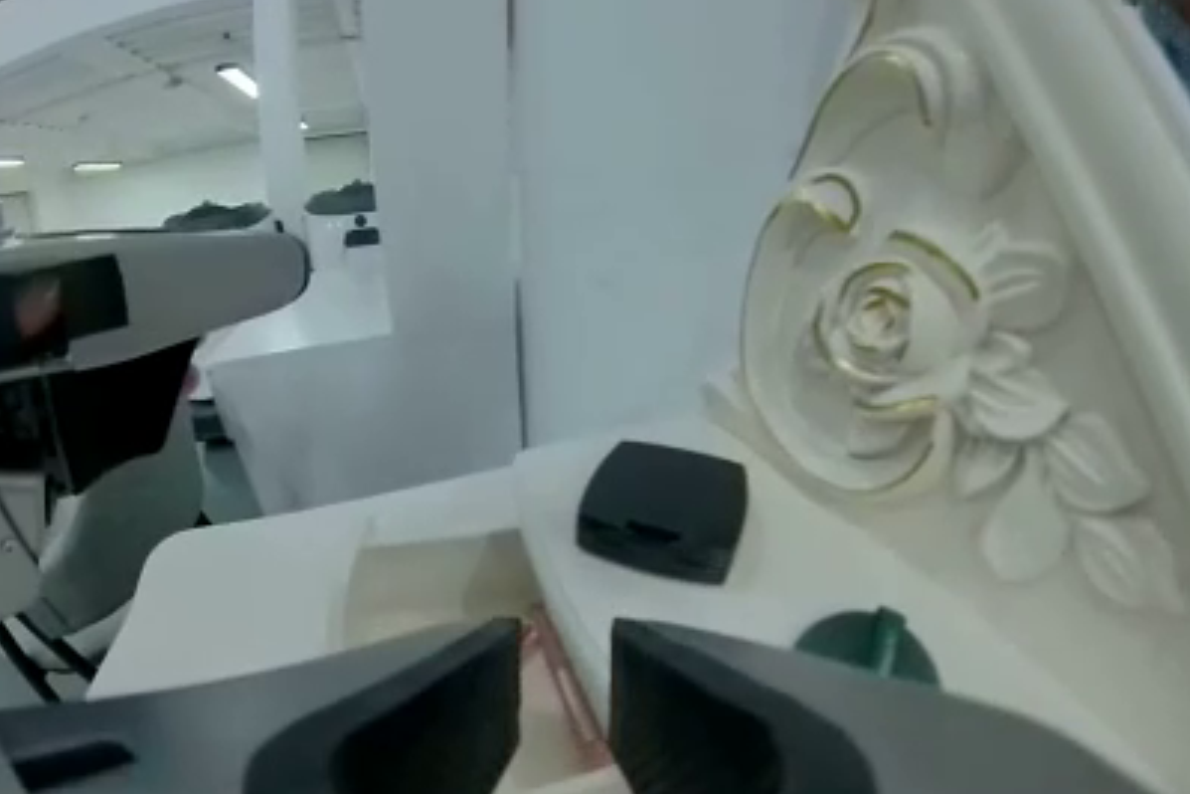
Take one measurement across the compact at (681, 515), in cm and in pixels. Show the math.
True span ~ 6.1 cm
Edges: (585, 491), (742, 530)
Span in pixels = sqrt((742 - 585)**2 + (530 - 491)**2) = 162 px
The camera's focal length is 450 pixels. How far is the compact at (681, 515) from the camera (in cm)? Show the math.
Distance from the camera = focal length * true span / span in pixels = 450 * 6.1 / 162 = 16.9 cm
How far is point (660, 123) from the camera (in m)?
0.338
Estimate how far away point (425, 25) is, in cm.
58.8
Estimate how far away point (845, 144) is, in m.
0.148
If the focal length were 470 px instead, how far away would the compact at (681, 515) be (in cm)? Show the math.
Distance from the camera = focal length * true span / span in pixels = 470 * 6.1 / 162 = 17.7 cm
